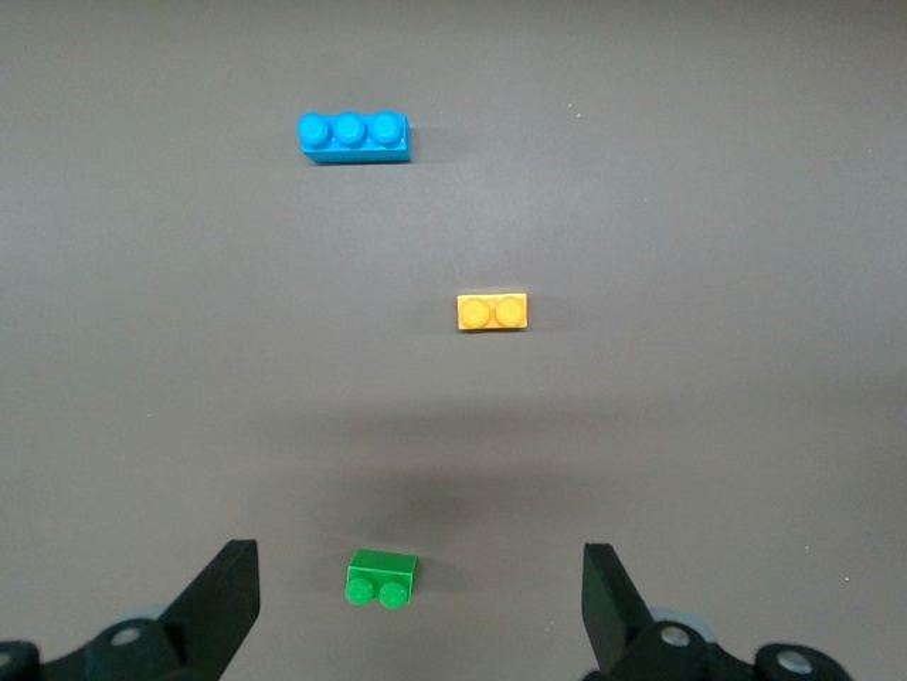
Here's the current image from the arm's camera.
Operator: Need the bigger of the small two-stud yellow block and the blue brick at (347, 138).
Robot: The blue brick
Operator: Planning a pinch grasp on the green brick at (379, 575): how wide is it in metres?
Robot: Around 0.062 m
Operator: Planning a pinch grasp on the small two-stud yellow block: how wide is it in metres?
Robot: Around 0.031 m
Operator: Calculate the distance from the green brick at (379, 575) to the blue brick at (347, 138). Give it in metres.
Robot: Around 0.403 m
Operator: Say the depth of the green brick at (379, 575). Give it in metres.
Robot: Around 0.524 m
